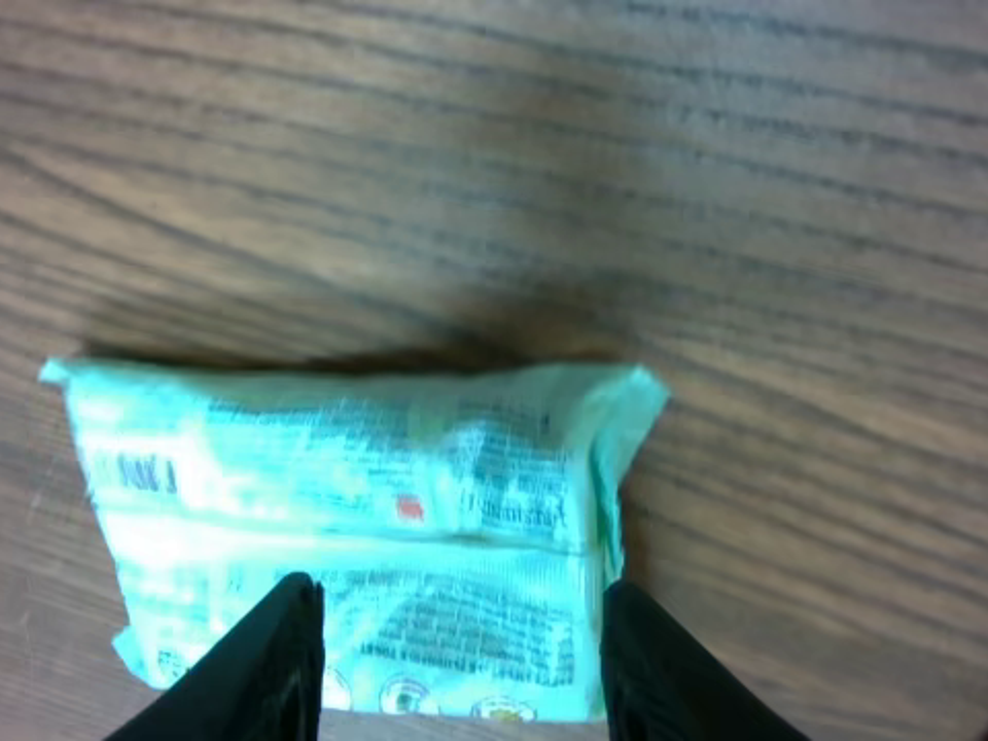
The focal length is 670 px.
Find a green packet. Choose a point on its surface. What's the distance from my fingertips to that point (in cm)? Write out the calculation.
Where the fingertips would meet: pixel (477, 612), depth ≈ 9.5 cm
Green packet: pixel (418, 486), depth ≈ 12.6 cm
Forward = object depth - fingertip depth = 12.6 - 9.5 = 3.1 cm
Right of the fingertips ≈ -1.1 cm
Down from the fingertips ≈ -1.2 cm
Straight-line distance = √(forward² + right² + down²) = √(3.1² + (-1.1)² + (-1.2)²) = 3.5 cm
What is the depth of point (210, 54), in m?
0.130
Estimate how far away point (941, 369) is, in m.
0.131
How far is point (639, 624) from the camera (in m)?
0.076
